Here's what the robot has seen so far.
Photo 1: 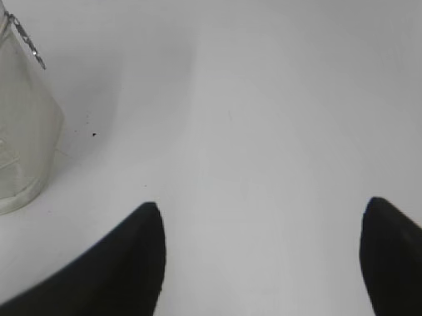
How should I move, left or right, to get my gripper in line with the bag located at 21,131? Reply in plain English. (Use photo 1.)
Left, judging by the image.

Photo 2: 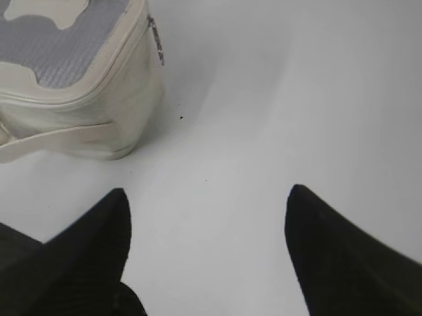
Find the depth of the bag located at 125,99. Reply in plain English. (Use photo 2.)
11.6 inches from the camera.

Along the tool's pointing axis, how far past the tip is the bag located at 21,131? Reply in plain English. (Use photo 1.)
Roughly 8.5 inches.

